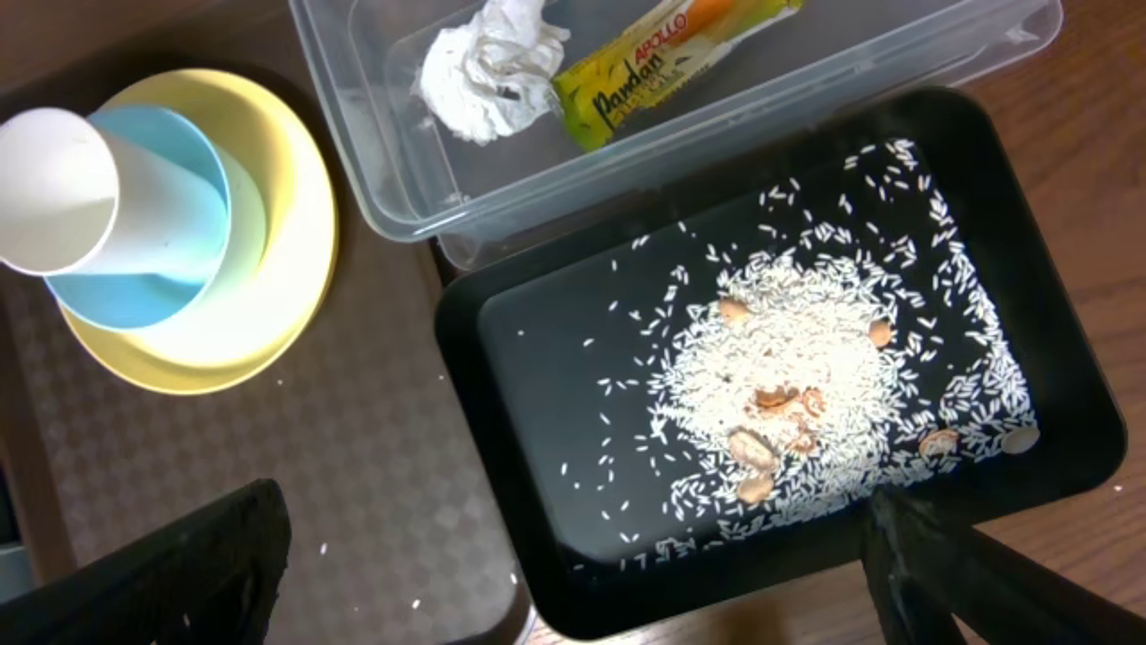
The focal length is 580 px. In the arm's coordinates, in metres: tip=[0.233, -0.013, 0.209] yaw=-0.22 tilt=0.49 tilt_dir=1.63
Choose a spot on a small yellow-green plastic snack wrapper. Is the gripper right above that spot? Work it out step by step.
Small yellow-green plastic snack wrapper: at (686, 34)
Spot straight below the gripper: (628, 401)
Gap right in the picture ~ 0.030 m
Gap up in the picture ~ 0.185 m
Picture right, in the arm's axes = (cos(yaw), sin(yaw)) = (cos(-0.22), sin(-0.22)) = (0.976, -0.218)
Picture up, in the arm's axes = (-sin(yaw), cos(yaw)) = (0.218, 0.976)
Move = gap right * picture right + gap up * picture up = 0.030 * (0.976, -0.218) + 0.185 * (0.218, 0.976) = (0.070, 0.174) m
Goal = tip + move = (0.233, -0.013) + (0.070, 0.174) = (0.303, 0.161) m
Distance to move = sqrt(0.070**2 + 0.174**2) = 0.188 m
Lined up (within 0.02 m)? 0.188 >= 0.02, so no
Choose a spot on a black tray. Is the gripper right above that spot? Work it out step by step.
Black tray: at (523, 375)
Spot straight below the gripper: (628, 401)
Gap right in the picture ~ -0.056 m
Gap up in the picture ~ 0.013 m
Picture right, in the arm's axes = (cos(yaw), sin(yaw)) = (cos(-0.22), sin(-0.22)) = (0.976, -0.218)
Picture up, in the arm's axes = (-sin(yaw), cos(yaw)) = (0.218, 0.976)
Move = gap right * picture right + gap up * picture up = -0.056 * (0.976, -0.218) + 0.013 * (0.218, 0.976) = (-0.052, 0.025) m
Goal = tip + move = (0.233, -0.013) + (-0.052, 0.025) = (0.181, 0.012) m
Distance to move = sqrt((-0.052)**2 + 0.025**2) = 0.058 m
Lined up (within 0.02 m)? 0.058 >= 0.02, so no
